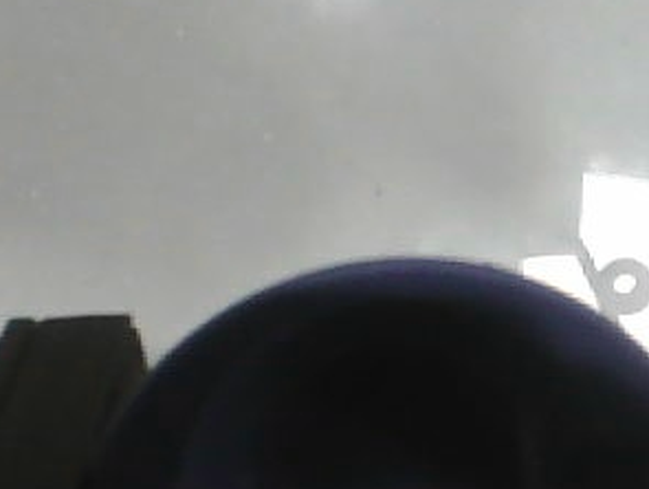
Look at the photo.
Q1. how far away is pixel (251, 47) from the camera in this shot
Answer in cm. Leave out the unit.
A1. 14.2

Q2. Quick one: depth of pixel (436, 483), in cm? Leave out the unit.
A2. 10.4

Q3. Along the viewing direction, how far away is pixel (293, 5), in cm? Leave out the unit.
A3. 14.1

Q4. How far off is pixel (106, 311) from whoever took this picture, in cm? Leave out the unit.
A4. 15.2

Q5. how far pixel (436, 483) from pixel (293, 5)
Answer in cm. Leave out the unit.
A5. 6.7

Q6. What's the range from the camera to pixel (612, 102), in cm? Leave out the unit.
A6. 14.8

